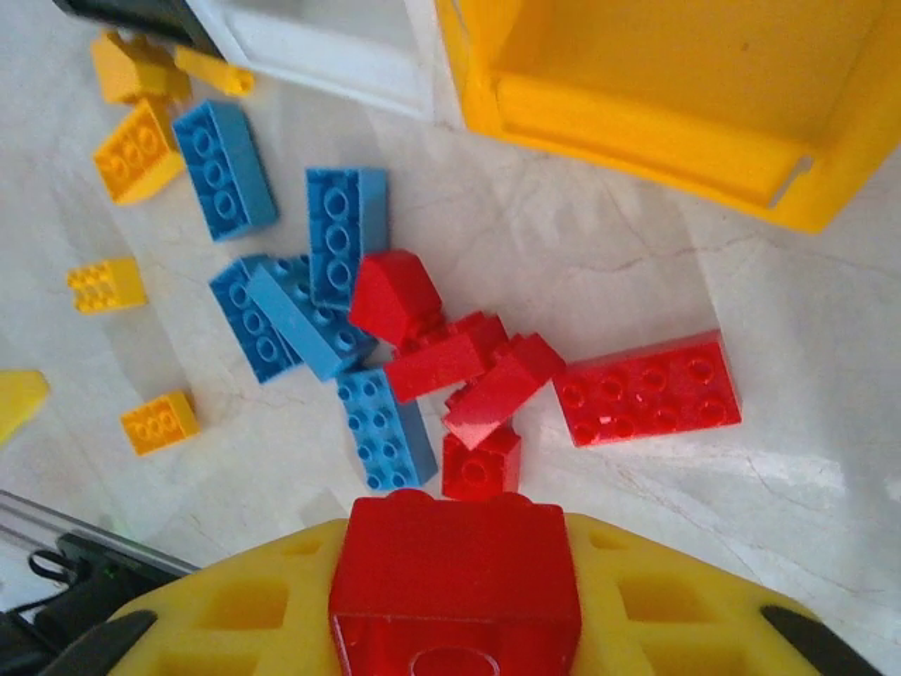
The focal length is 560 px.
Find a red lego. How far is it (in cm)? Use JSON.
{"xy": [448, 587], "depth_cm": 6.8}
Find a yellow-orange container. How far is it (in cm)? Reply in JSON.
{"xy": [758, 106], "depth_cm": 18.2}
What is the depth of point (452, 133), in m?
0.237
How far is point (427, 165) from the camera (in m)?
0.247
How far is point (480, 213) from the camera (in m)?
0.241
